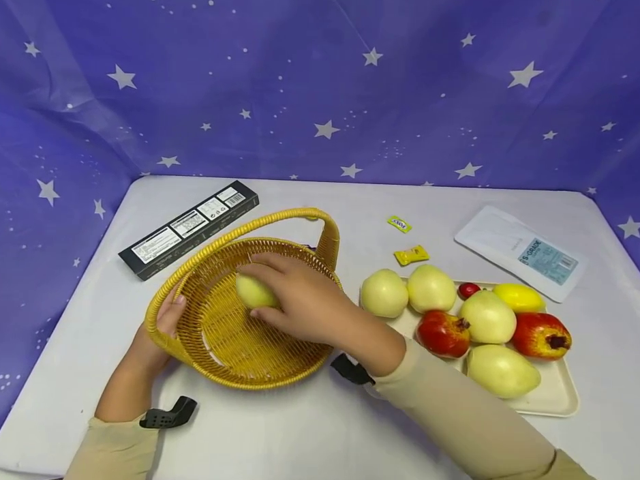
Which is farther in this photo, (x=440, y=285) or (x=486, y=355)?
(x=440, y=285)

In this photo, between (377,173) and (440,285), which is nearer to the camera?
(440,285)

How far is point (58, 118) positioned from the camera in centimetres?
49.6

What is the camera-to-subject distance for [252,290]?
39.5 centimetres

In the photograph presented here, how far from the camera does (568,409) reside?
0.471m

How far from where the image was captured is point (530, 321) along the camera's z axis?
493mm

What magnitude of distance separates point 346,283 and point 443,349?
0.191 metres

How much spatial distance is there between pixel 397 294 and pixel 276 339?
0.206 m

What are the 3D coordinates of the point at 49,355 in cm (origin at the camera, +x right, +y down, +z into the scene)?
(-42.5, 20.3, 47.4)

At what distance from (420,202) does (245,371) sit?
0.497m

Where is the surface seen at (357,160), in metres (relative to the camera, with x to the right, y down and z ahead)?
(0.075, -0.183, 0.668)

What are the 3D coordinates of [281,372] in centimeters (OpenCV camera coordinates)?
(-5.8, 21.9, 47.2)

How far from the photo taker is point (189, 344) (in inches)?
17.33

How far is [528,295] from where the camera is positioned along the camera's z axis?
1.703 feet

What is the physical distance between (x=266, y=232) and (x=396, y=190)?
31.8cm

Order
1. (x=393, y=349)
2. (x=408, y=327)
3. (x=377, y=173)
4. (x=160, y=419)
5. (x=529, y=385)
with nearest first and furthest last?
(x=393, y=349) → (x=160, y=419) → (x=529, y=385) → (x=408, y=327) → (x=377, y=173)

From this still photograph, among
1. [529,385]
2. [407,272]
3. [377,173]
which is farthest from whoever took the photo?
[377,173]

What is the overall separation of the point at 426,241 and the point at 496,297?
168 millimetres

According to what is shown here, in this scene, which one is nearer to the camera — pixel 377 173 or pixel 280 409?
pixel 280 409

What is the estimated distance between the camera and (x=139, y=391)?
39.3 centimetres

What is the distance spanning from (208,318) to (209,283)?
65 millimetres

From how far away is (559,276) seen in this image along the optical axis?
59.3 cm

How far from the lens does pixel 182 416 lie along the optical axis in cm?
40.8
